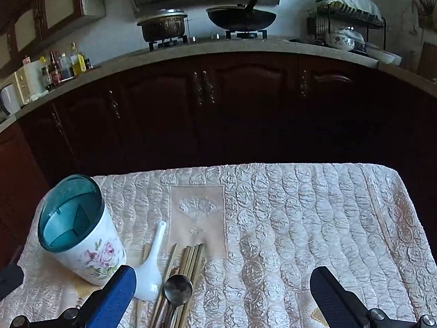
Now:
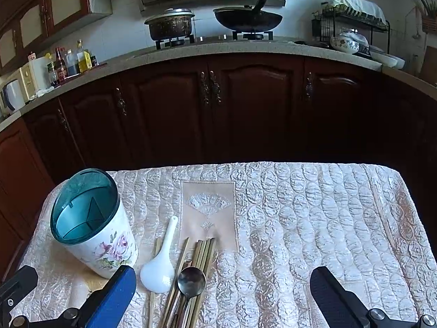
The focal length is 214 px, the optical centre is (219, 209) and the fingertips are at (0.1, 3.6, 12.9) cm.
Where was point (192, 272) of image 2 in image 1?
[179, 280]
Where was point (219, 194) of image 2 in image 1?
[208, 198]
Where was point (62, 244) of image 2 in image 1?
[48, 251]
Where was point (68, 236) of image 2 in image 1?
[54, 243]
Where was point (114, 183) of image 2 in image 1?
[99, 189]
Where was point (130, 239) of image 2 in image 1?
[116, 246]
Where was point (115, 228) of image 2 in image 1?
[100, 236]
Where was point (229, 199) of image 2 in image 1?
[218, 202]
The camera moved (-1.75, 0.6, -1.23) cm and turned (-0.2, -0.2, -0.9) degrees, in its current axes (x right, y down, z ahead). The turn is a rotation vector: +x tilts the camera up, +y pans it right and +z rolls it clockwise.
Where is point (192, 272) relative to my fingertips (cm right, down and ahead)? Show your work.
In image 1: (179, 280)
Lens distortion: too large to triangulate
Depth: about 28.7 cm
Right of the camera: about -3.7 cm
Down from the camera: about 8.8 cm
Offset = (right, down, depth) - fingertips = (-3.7, 8.8, 28.7) - (0.1, 3.6, 12.9) = (-3.8, 5.2, 15.8) cm
Would the fingertips close on that exact spot? no
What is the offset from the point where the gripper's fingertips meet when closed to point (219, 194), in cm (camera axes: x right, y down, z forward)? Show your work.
In image 1: (208, 198)
Lens distortion: small
With the camera's turn undone = (208, 198) rotated by (0.2, 0.2, 0.9) degrees = (209, 197)
Disparity in x = 209 - 219 = -10 px
Pixels from centre = 209 - 219 = -10 px
Depth = (focal length * move right - pixels from centre * move ahead) / disparity = (214 * (-1.75) - (-10) * (-1.23)) / (-10) = (-374.5 - 12.3) / (-10) = -386.8 / (-10) = 38.7 cm
Right of the camera = (x - centre x) * depth / focal length = (219 - 219) * 38.7 / 214 = 0.0 cm
Down from the camera = (y - centre y) * depth / focal length = (194 - 209) * 38.7 / 214 = -2.7 cm
Offset = (right, down, depth) - fingertips = (0.0, -2.7, 38.7) - (0.1, 3.6, 12.9) = (-0.1, -6.3, 25.8) cm
Would the fingertips close on that exact spot? no
